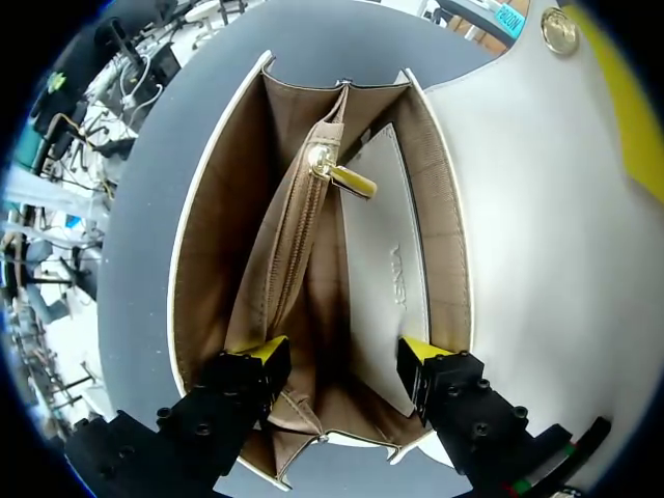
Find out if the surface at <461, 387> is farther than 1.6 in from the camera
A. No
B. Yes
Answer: B
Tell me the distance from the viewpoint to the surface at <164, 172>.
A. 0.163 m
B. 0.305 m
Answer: A
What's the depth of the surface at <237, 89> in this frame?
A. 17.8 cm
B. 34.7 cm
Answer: A
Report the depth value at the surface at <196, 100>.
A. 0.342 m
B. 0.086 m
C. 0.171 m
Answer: C
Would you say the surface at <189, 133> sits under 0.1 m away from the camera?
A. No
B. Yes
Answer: A
